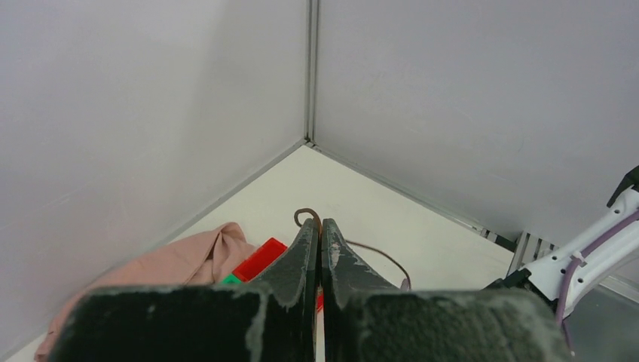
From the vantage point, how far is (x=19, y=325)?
2.017 feet

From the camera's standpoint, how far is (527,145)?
2.479 ft

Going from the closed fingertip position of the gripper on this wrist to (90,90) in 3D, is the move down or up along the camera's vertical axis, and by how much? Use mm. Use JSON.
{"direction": "up", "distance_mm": 171}

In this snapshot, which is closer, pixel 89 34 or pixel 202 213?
pixel 89 34

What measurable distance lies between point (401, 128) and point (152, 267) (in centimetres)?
72.0

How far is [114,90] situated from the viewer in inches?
22.46

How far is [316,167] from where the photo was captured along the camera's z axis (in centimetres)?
103.6

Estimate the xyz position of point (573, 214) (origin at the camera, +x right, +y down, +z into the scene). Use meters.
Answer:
(0.602, 0.079, 0.781)

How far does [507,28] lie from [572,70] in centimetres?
14.9

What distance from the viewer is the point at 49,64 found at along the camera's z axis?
0.480 meters

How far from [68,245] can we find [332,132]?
76.7cm

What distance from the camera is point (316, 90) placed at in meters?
1.045

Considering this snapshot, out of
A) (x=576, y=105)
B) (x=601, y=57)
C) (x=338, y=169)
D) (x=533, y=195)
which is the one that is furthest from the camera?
(x=338, y=169)

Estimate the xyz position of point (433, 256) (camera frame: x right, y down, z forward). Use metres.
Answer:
(0.272, 0.186, 0.812)

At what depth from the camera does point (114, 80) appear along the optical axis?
1.849 feet

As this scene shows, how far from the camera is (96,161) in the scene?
59.8cm

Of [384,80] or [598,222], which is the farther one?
[384,80]

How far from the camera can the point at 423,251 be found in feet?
2.700

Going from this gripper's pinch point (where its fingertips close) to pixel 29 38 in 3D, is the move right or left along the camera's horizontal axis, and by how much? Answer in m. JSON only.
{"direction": "left", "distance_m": 0.408}

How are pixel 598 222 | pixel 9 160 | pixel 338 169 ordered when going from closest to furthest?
pixel 598 222, pixel 9 160, pixel 338 169

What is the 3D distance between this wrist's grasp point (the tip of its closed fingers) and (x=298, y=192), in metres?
0.803

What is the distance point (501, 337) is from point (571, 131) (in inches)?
33.16

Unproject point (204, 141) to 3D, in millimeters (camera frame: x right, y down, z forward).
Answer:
(-294, -100, 795)

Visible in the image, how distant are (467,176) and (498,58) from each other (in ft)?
1.043

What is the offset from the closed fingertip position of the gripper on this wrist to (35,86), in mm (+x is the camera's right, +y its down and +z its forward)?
(-427, -160, 329)

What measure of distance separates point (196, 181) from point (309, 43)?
50.4 cm
